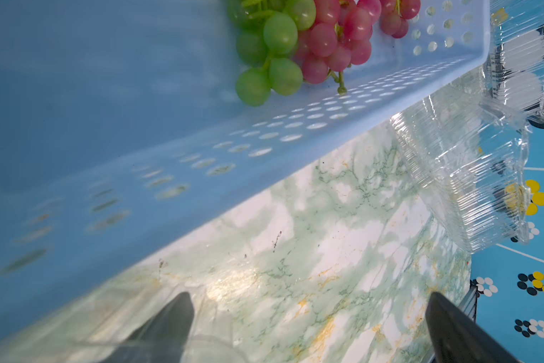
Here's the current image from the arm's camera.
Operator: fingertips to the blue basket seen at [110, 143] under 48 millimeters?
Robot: No.
